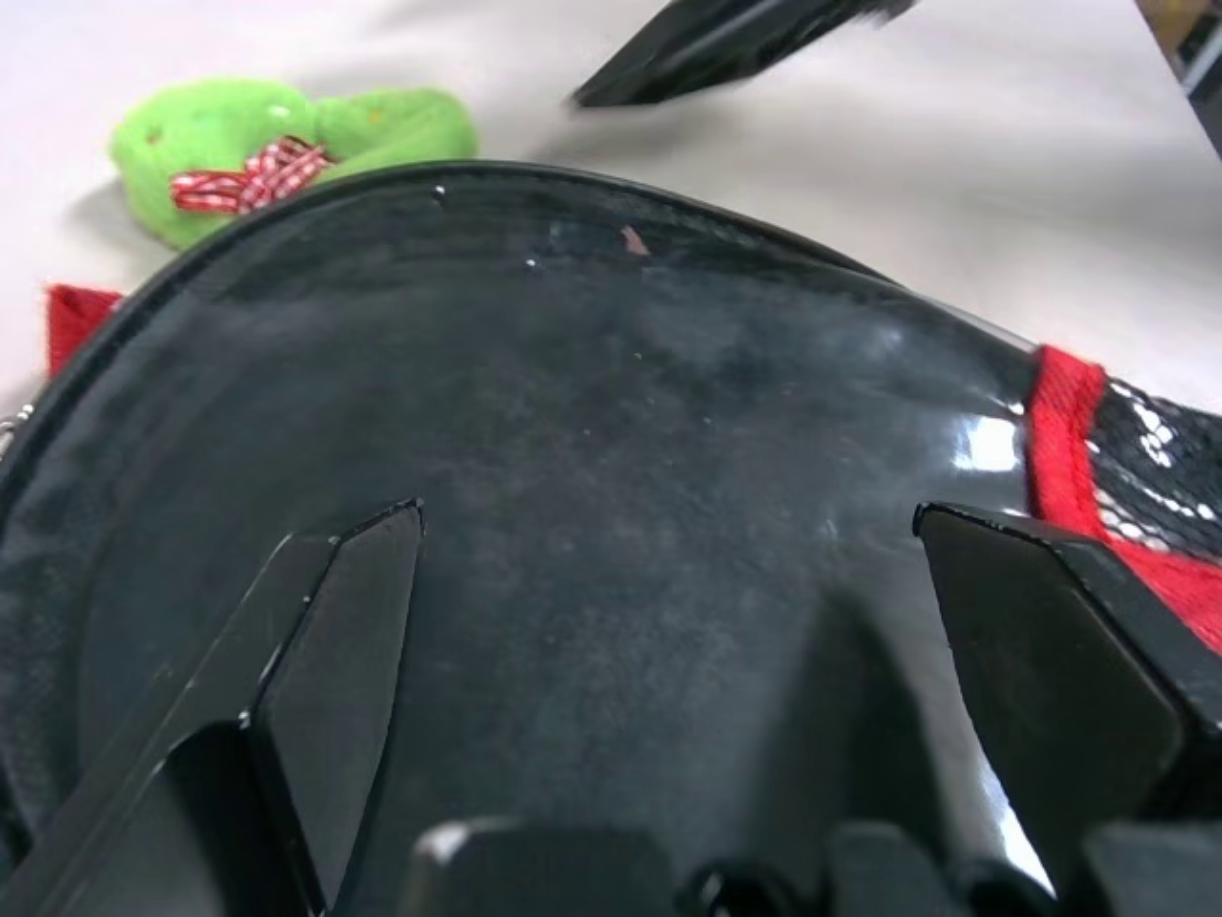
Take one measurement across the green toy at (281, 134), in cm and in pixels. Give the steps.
Real size ≈ 7.9 cm
Endpoints: (124, 184), (424, 90)
Size in the image = √((424 - 124)² + (184 - 90)²) = 314 px
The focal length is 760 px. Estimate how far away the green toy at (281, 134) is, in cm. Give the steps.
Depth = focal length · real size / size in the image = 760 · 7.9 / 314 = 19.1 cm
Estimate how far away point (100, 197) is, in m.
0.194
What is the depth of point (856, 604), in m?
0.111
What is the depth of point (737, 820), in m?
0.092
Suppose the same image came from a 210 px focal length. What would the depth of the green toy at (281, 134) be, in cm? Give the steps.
Depth = focal length · real size / size in the image = 210 · 7.9 / 314 = 5.3 cm
